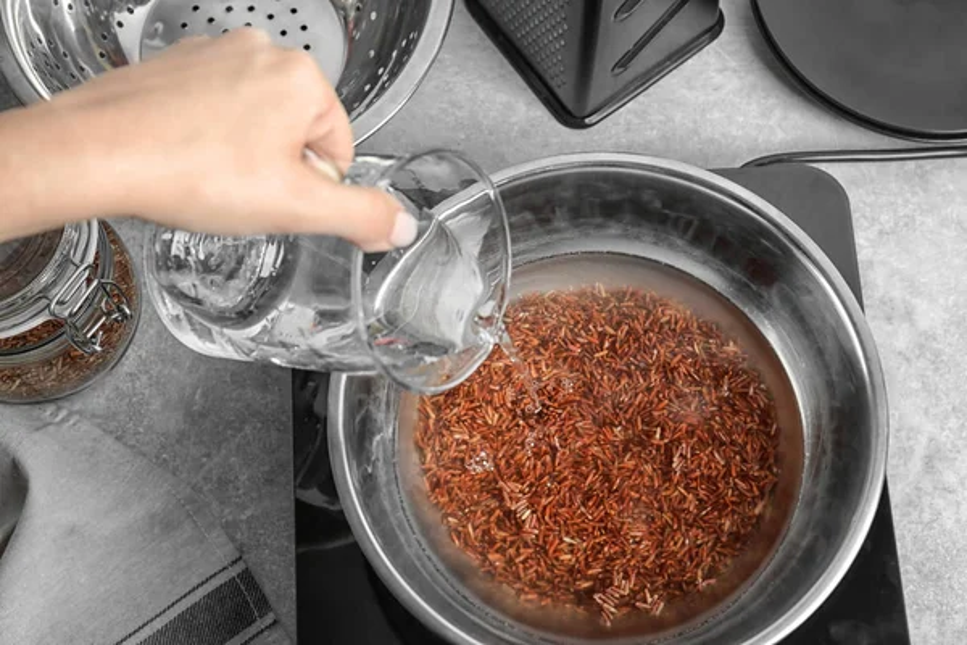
Input: Jaw opening for the glass pitcher (centimetres)?
Output: around 10.2 cm
Input: I'd like the real length of the glass pitcher, please. (Unit: centimetres)
Output: around 17.0 cm
Input: Can you tell how far the glass pitcher is from the camera (centimetres)?
Output: around 73.9 cm
